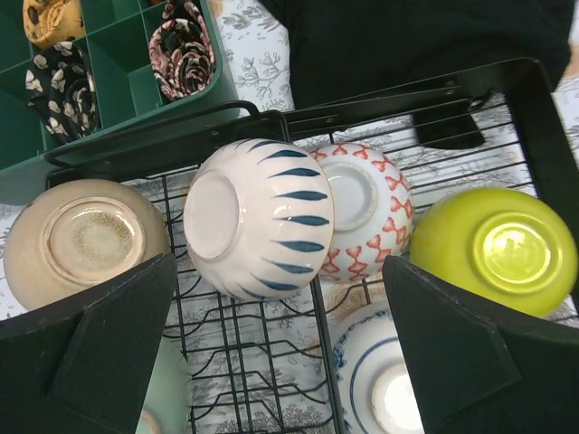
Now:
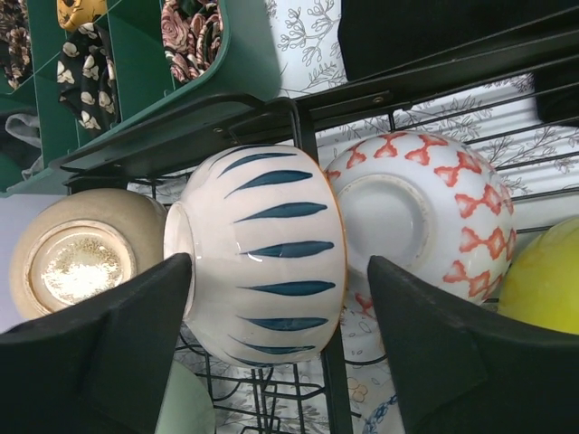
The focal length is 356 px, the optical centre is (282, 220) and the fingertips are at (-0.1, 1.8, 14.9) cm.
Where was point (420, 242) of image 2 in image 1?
[370, 202]
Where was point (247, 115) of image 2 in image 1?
[246, 120]
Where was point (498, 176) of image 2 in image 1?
[402, 172]
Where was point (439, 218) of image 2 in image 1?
[379, 188]
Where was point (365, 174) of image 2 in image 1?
[331, 163]
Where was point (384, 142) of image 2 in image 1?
[337, 146]
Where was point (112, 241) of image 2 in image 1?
[124, 216]
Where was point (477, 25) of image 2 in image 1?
[382, 82]
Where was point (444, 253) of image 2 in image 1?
[383, 211]
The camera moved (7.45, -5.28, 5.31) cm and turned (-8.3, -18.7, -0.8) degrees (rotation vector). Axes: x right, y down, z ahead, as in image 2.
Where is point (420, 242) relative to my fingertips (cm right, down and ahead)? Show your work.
Same point in image 1: (370, 202)
Lens distortion: small
With the camera's turn undone = (370, 202) rotated by (8.3, 18.7, 0.8) degrees = (514, 145)
Parallax in y = 145 − 242 = -97 px
Pixels from centre = 145 − 220 = -75 px
Depth = (focal length × move down − pixels from centre × move ahead) ÷ parallax = (356 × (-5.28) − (-75) × 5.31) ÷ (-97) = (-1879.68 − (-398.25)) ÷ (-97) = -1481.43 ÷ (-97) = 15.3 cm
Right of the camera = (x − centre x) × depth ÷ focal length = (420 − 282) × 15.3 ÷ 356 = 5.9 cm
Down from the camera = (y − centre y) × depth ÷ focal length = (242 − 220) × 15.3 ÷ 356 = 0.9 cm
Offset = (right, down, depth) − fingertips = (5.9, 0.9, 15.3) − (-0.1, 1.8, 14.9) = (6.0, -0.9, 0.4) cm
If I closed now, would that point be between the fingertips? no
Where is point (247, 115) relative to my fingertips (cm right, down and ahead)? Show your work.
Same point in image 1: (246, 120)
Lens distortion: small
With the camera's turn undone = (246, 120) rotated by (8.3, 18.7, 0.8) degrees = (367, 59)
Parallax in x = 367 − 247 = 120 px
Pixels from centre = 367 − 282 = 85 px
Depth = (focal length × move right − pixels from centre × move ahead) ÷ parallax = (356 × 7.45 − 85 × 5.31) ÷ 120 = (2652.2 − 451.35) ÷ 120 = 2200.85 ÷ 120 = 18.3 cm
Right of the camera = (x − centre x) × depth ÷ focal length = (247 − 282) × 18.3 ÷ 356 = -1.8 cm
Down from the camera = (y − centre y) × depth ÷ focal length = (115 − 220) × 18.3 ÷ 356 = -5.4 cm
Offset = (right, down, depth) − fingertips = (-1.8, -5.4, 18.3) − (-0.1, 1.8, 14.9) = (-1.7, -7.2, 3.4) cm
If I closed now, would that point be between the fingertips? no
